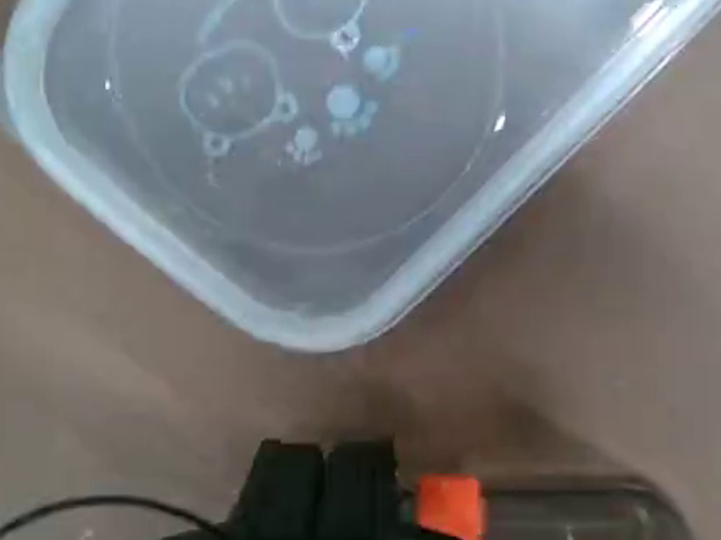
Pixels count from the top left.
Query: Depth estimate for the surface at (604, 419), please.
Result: approximately 7.1 in
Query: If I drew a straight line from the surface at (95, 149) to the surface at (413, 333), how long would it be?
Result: approximately 3.6 in
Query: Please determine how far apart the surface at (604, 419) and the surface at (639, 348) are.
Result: approximately 0.9 in
